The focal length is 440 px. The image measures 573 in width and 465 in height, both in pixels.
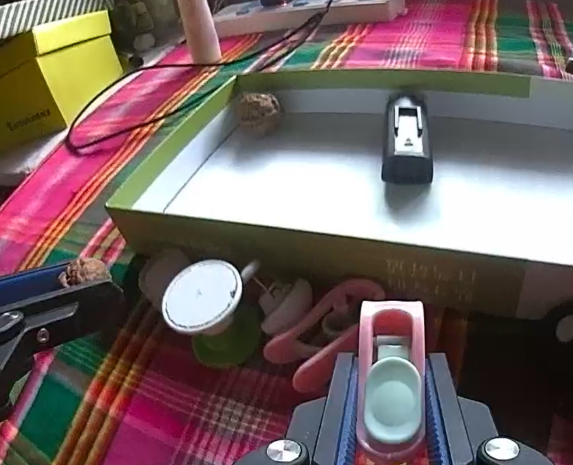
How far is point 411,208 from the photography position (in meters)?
0.21

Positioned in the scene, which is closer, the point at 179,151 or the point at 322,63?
the point at 179,151

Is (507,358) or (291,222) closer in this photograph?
(507,358)

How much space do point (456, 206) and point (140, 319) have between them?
167mm

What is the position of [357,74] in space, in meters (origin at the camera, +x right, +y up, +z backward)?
(0.042, 0.102, -0.264)

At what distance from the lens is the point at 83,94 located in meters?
0.48

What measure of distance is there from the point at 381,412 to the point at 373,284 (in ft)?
0.22

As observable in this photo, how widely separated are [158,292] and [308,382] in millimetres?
85

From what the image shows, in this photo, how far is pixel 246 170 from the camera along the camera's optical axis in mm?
268

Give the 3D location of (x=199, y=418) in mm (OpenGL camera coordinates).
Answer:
(-37, -72, -159)

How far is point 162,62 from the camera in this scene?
52.7cm

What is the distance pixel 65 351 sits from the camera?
207mm

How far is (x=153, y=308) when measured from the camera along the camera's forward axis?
210mm

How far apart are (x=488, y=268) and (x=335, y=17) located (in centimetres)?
40.4

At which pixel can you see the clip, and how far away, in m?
(393, 385), 0.099 m

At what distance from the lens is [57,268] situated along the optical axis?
0.17 metres

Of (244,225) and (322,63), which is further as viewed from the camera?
(322,63)

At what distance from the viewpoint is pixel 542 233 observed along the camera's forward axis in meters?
0.17
